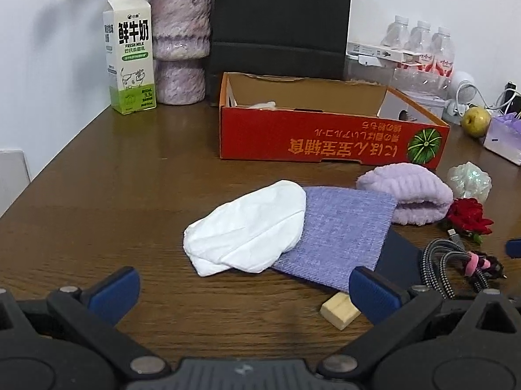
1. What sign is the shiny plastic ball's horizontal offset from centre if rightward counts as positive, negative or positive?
Positive.
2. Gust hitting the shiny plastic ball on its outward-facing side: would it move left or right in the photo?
Left.
